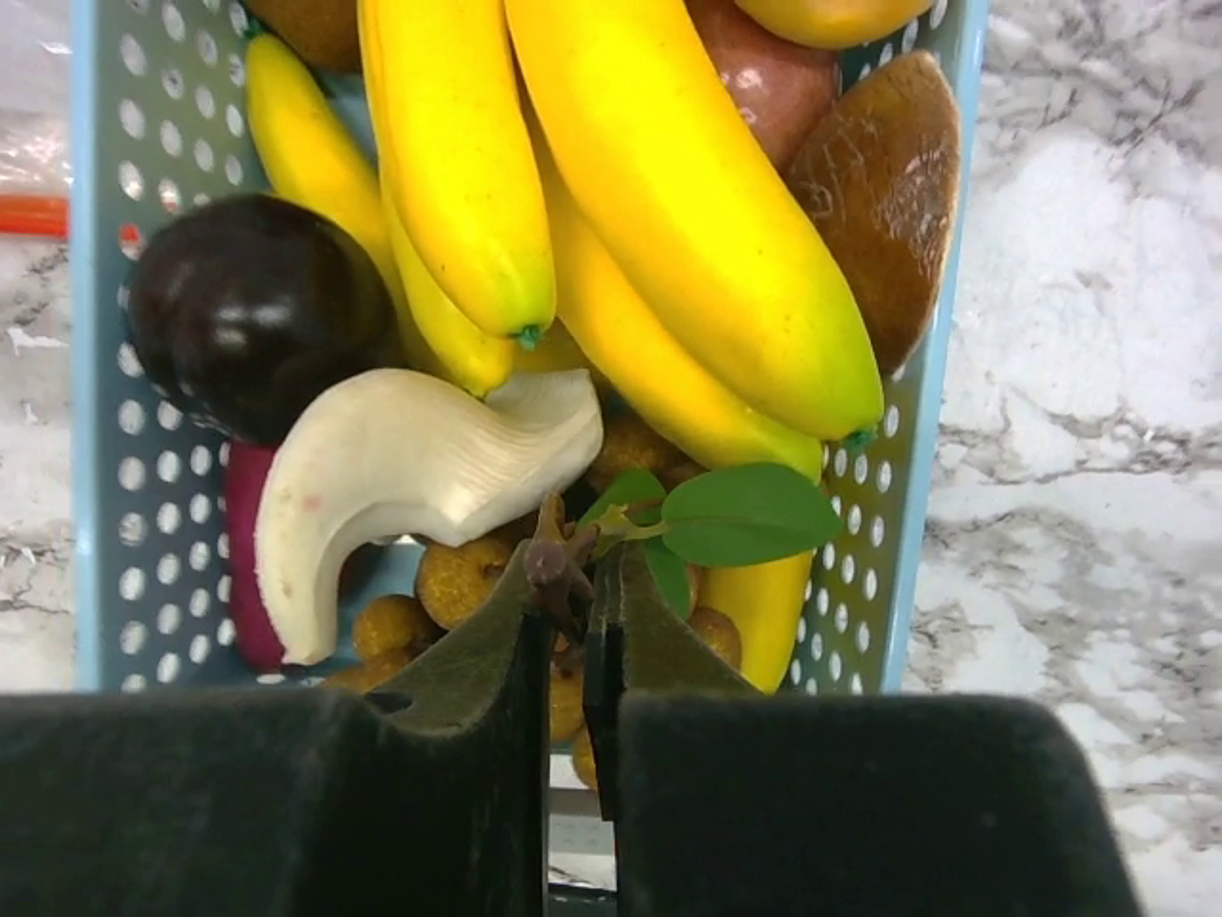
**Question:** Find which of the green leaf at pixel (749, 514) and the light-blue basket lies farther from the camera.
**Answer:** Looks like the light-blue basket.

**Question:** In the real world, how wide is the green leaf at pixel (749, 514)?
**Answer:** Best guess: 21 millimeters.

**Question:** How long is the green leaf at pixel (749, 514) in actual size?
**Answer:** Around 36 millimeters, longest side.

